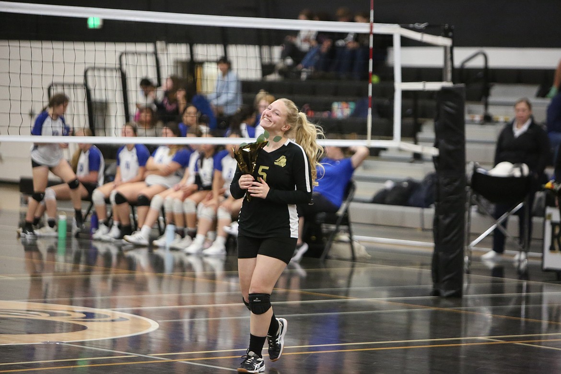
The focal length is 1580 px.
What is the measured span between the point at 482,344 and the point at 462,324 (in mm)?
1289

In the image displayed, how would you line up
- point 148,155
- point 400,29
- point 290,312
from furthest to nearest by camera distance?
point 148,155 > point 400,29 > point 290,312

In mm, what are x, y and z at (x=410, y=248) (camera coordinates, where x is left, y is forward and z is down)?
(-1693, 20500, 795)

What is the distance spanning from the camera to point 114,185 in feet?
66.9

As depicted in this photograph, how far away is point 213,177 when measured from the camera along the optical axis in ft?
61.8

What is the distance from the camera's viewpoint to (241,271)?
9.02 meters

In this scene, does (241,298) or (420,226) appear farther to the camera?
(420,226)

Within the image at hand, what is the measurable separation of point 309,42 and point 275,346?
66.5 ft

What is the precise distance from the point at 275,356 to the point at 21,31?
866 inches

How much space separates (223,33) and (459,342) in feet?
63.0

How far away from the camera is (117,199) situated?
19781 mm

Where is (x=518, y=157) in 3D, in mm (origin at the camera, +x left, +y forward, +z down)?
(-2805, 18609, -354)

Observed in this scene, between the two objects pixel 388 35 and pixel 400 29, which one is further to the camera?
pixel 388 35

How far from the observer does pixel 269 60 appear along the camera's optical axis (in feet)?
103

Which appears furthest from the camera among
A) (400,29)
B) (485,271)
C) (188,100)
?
(188,100)

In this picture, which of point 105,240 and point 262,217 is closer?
point 262,217

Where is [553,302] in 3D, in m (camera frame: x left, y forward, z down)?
(-2.39, 13.78, 1.01)

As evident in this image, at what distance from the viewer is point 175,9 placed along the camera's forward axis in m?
32.2

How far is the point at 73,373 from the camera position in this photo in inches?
328

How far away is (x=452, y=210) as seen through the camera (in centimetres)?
1382

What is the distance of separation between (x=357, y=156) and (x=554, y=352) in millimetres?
7245

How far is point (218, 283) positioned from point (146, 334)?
4.22 metres

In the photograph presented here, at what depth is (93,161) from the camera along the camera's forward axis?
21.1 meters
